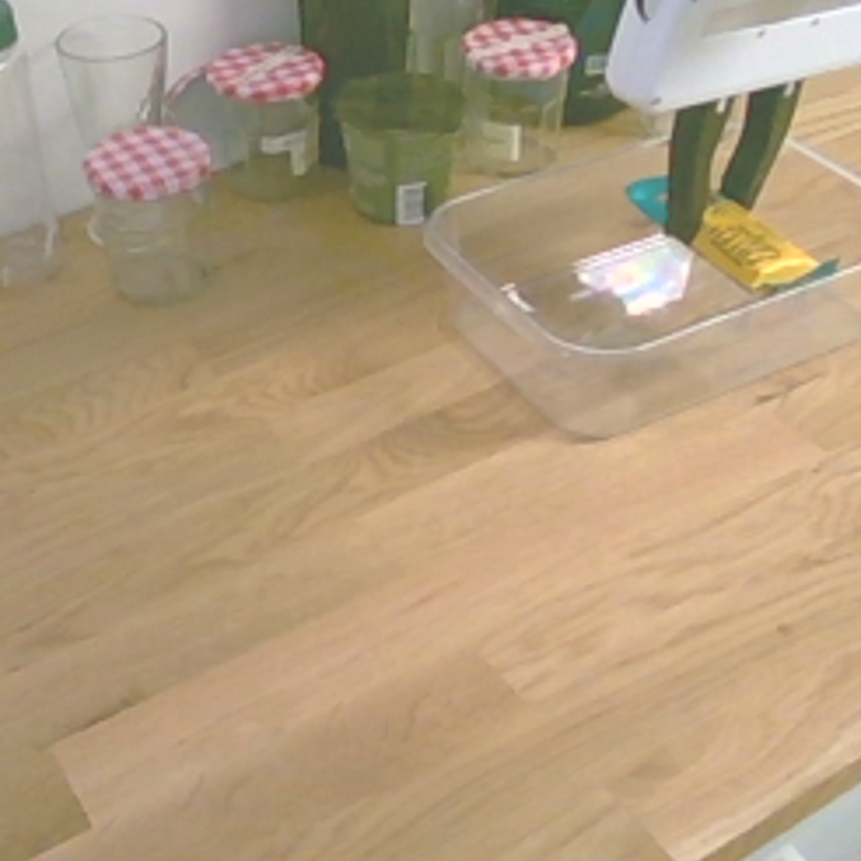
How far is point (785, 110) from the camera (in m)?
0.78
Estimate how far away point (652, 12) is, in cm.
68.9
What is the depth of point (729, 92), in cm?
74.1
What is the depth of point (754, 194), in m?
0.81
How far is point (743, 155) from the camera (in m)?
0.80
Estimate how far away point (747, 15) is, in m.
0.72
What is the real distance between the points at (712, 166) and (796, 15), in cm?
9.0
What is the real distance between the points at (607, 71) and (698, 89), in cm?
4.9
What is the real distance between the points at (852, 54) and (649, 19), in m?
0.16
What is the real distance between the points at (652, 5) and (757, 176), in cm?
16.5
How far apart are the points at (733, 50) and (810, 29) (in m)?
0.06
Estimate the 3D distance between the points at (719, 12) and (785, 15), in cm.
5.5
